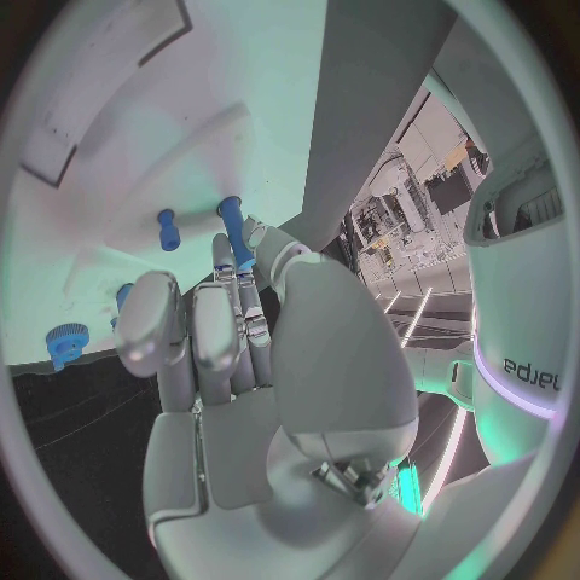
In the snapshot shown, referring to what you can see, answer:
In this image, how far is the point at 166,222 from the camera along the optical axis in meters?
0.08

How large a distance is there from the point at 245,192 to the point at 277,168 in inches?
1.24

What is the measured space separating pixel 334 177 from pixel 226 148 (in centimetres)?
16.0

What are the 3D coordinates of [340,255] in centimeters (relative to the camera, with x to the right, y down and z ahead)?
(24.9, -12.0, 69.9)

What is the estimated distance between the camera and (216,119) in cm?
6.2

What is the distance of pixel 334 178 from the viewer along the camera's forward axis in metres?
0.20

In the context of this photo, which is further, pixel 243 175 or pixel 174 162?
pixel 243 175

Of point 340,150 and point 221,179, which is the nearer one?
point 221,179

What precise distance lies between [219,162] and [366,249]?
306.7 centimetres

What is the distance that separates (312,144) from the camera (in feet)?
0.40

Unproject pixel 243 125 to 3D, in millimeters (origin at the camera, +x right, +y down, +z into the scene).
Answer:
(-23, -76, 75)

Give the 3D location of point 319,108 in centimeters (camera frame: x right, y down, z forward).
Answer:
(2.6, -10.6, 9.0)

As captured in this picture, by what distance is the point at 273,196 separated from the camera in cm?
15.7

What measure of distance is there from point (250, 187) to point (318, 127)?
2.75 inches

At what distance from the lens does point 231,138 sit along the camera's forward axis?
0.254 ft

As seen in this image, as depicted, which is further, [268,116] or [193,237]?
[193,237]

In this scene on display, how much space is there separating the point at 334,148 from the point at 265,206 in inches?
3.47

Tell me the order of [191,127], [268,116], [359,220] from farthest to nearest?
[359,220]
[268,116]
[191,127]

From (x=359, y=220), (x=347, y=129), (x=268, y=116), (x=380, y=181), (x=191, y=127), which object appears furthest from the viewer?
(x=359, y=220)

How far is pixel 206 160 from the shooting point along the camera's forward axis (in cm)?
7.9

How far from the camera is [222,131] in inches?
2.77

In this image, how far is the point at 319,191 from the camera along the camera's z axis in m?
0.21
